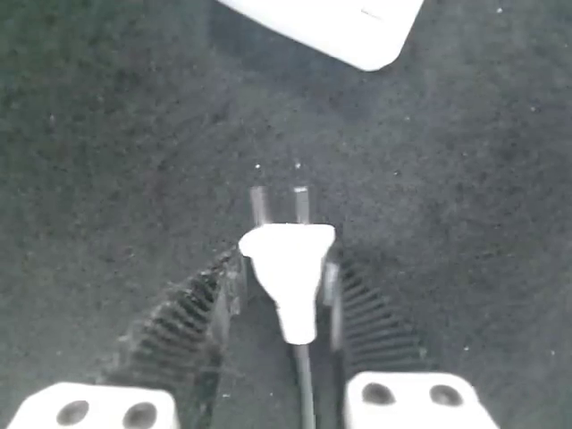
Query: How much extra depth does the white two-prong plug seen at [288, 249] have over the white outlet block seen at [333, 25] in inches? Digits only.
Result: 1.0
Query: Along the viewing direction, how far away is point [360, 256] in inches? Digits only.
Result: 5.1
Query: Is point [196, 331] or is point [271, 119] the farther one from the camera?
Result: point [271, 119]
